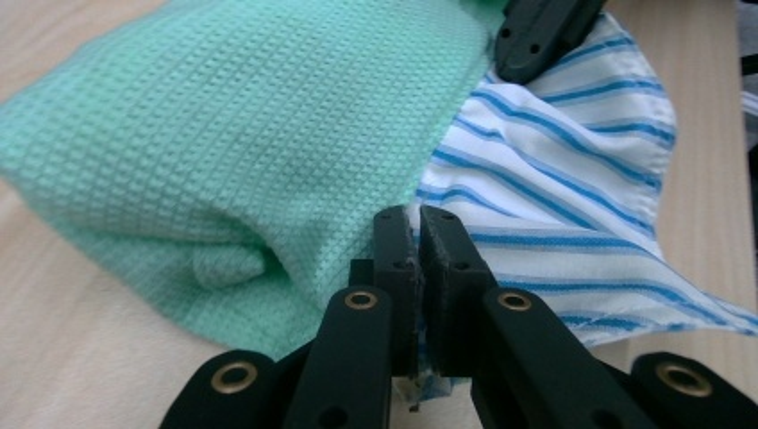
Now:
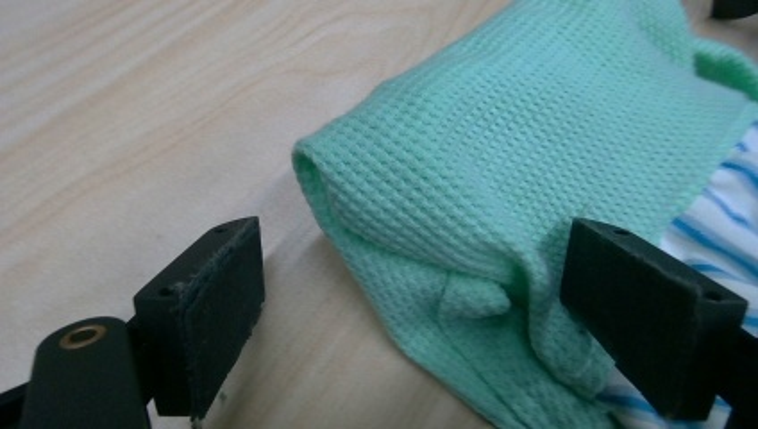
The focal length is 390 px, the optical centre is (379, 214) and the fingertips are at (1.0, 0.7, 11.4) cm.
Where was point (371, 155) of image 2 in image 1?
[46, 133]
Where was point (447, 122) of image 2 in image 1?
[141, 84]
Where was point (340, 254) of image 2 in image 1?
[71, 247]
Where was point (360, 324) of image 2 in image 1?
[125, 311]
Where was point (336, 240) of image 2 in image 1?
[60, 233]
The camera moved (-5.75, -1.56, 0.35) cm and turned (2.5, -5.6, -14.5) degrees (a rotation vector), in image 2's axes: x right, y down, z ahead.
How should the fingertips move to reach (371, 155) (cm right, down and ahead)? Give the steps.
In image 1: (46, 133)
Lens distortion: small
With the camera's turn undone = (46, 133) rotated by (-2.5, 5.6, 14.5) degrees = (135, 86)
Shift in x = 135 - 371 = -236 px
Pixels from centre = 135 - 379 = -244 px
Depth = (focal length × move right - pixels from centre × move ahead) / shift = (390 × (-5.75) - (-244) × 0.35) / (-236) = (-2242.5 - (-85.4)) / (-236) = -2157.1 / (-236) = 9.1 cm
Right of the camera = (x - centre x) × depth / focal length = (371 - 379) × 9.1 / 390 = -0.2 cm
Down from the camera = (y - centre y) × depth / focal length = (155 - 214) × 9.1 / 390 = -1.4 cm
Offset = (right, down, depth) - fingertips = (-0.2, -1.4, 9.1) - (1.0, 0.7, 11.4) = (-1.2, -2.1, -2.3) cm
Between the fingers? no
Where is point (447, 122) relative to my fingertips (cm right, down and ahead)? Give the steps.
In image 1: (141, 84)
Lens distortion: small
With the camera's turn undone = (141, 84) rotated by (-2.5, 5.6, 14.5) degrees = (228, 61)
Shift in x = 228 - 447 = -219 px
Pixels from centre = 228 - 379 = -151 px
Depth = (focal length × move right - pixels from centre × move ahead) / shift = (390 × (-5.75) - (-151) × 0.35) / (-219) = (-2242.5 - (-52.85)) / (-219) = -2189.65 / (-219) = 10.0 cm
Right of the camera = (x - centre x) × depth / focal length = (447 - 379) × 10.0 / 390 = 1.7 cm
Down from the camera = (y - centre y) × depth / focal length = (122 - 214) × 10.0 / 390 = -2.4 cm
Offset = (right, down, depth) - fingertips = (1.7, -2.4, 10.0) - (1.0, 0.7, 11.4) = (0.7, -3.1, -1.4) cm
Between the fingers? no
